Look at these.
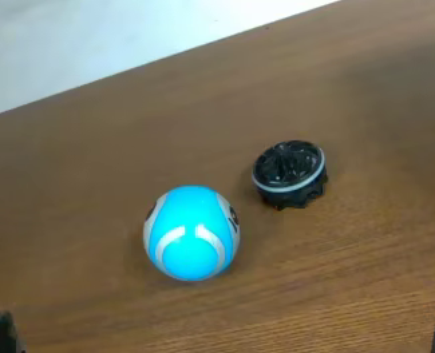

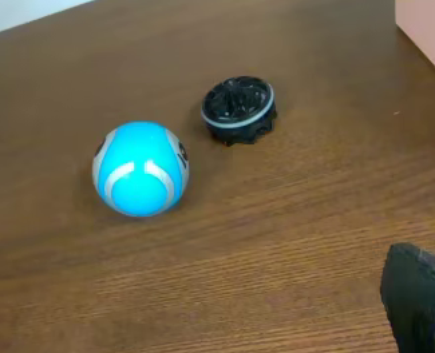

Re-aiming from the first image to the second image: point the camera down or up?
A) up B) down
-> B
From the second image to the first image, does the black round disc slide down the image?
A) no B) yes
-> B
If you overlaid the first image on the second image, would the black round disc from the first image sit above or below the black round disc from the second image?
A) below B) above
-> A
